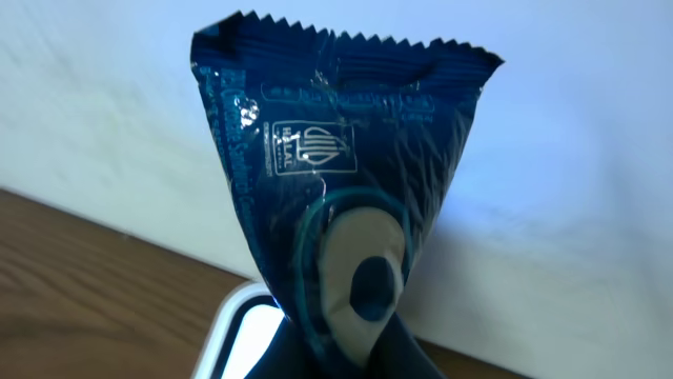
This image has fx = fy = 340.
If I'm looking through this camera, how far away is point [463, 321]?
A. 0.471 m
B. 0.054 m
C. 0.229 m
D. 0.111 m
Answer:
C
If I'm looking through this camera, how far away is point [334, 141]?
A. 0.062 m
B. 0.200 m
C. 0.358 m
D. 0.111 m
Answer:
A
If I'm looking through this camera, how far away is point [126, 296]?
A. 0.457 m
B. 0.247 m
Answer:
B
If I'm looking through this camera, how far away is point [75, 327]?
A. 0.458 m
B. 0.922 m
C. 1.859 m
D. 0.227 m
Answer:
D
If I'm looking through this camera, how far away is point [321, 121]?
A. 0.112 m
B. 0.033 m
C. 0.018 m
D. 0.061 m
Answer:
D
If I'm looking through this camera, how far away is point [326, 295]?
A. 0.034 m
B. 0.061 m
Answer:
B
